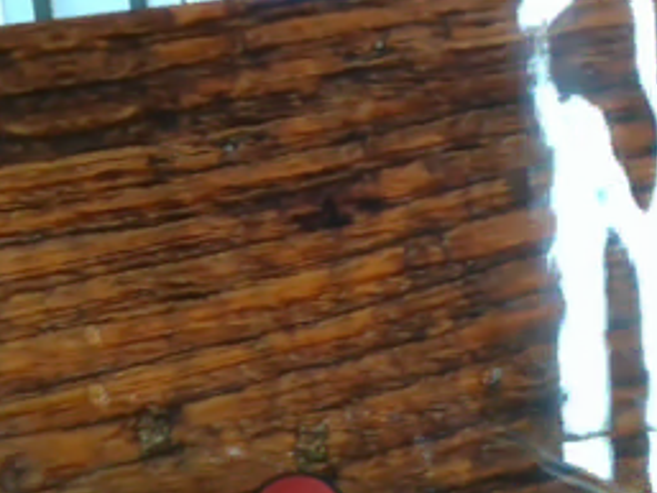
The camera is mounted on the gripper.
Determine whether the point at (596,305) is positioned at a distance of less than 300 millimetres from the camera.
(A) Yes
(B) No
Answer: B
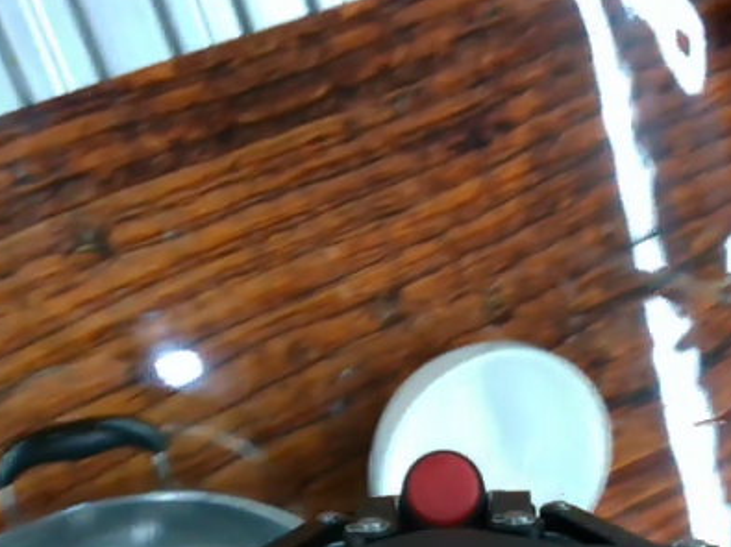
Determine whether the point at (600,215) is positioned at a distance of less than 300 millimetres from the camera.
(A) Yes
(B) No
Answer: B
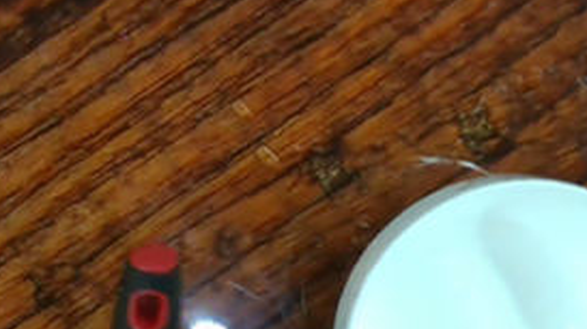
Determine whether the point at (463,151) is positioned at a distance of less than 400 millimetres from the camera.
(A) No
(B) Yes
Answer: A
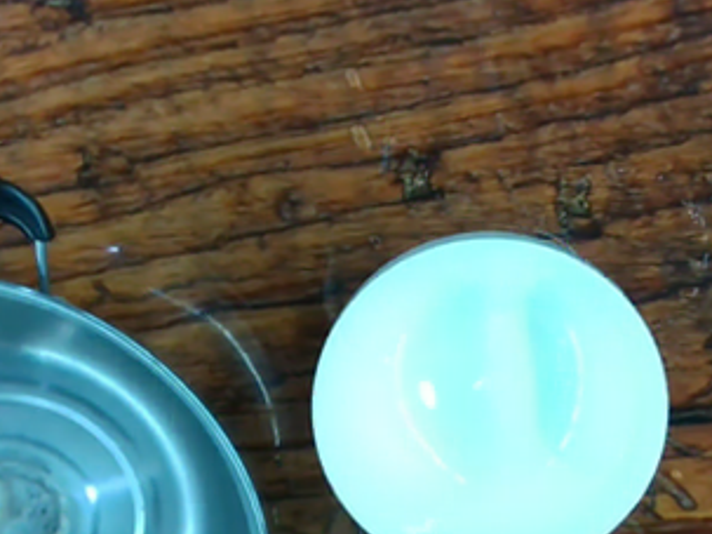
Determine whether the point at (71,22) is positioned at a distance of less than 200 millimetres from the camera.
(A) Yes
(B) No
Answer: B
